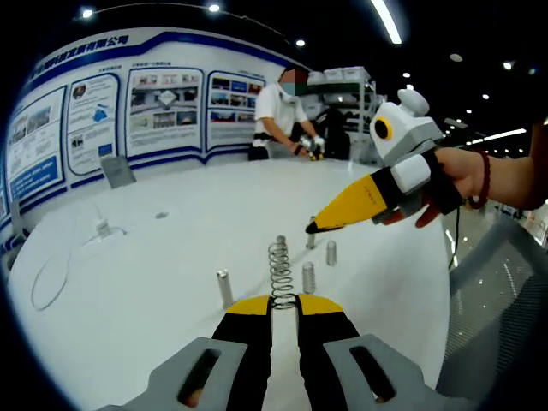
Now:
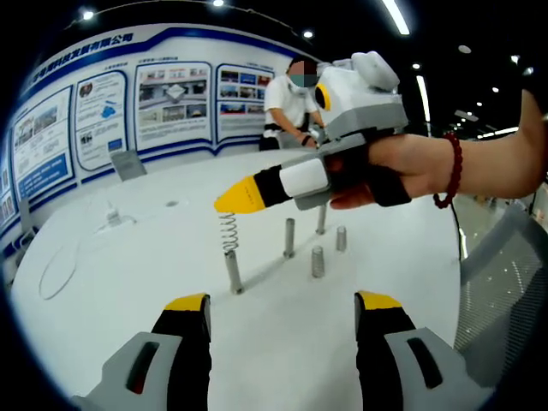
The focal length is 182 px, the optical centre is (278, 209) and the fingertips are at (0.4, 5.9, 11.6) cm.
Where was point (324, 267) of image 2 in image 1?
[315, 283]
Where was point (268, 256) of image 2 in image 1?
[259, 274]
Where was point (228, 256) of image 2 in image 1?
[220, 276]
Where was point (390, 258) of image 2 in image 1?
[379, 271]
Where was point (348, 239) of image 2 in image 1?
[338, 253]
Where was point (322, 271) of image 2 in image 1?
[313, 286]
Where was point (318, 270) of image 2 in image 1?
[309, 286]
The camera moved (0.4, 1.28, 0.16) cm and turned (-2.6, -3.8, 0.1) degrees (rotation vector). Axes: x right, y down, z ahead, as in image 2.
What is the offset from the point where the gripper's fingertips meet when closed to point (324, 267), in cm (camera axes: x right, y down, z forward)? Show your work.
Match in image 1: (315, 283)
Lens distortion: small
With the camera's turn undone = (315, 283) rotated by (2.6, 3.8, -0.1) degrees = (327, 275)
Parallax in y = 275 - 267 = 8 px, too small to triangulate
Depth ~ 23.2 cm
Right of the camera ~ 6.2 cm
Down from the camera ~ 7.9 cm
From the fingertips = (right, down, depth) - fingertips = (6.2, 7.9, 23.2) - (0.4, 5.9, 11.6) = (5.8, 2.0, 11.6) cm
Is that point where the fingertips would close? no
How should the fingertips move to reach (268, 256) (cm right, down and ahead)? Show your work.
Match in image 1: (259, 274)
Lens distortion: small
With the camera's turn undone = (259, 274) rotated by (2.6, 3.8, -0.1) degrees = (271, 265)
Parallax in y = 265 - 256 = 9 px, too small to triangulate
Depth ~ 25.6 cm
Right of the camera = (x - centre x) * depth / focal length = (268 - 278) * 25.6 / 182 = -1.4 cm
Down from the camera = (y - centre y) * depth / focal length = (256 - 209) * 25.6 / 182 = 6.6 cm
From the fingertips = (right, down, depth) - fingertips = (-1.4, 6.6, 25.6) - (0.4, 5.9, 11.6) = (-1.8, 0.7, 14.0) cm
Is that point where the fingertips would close? no
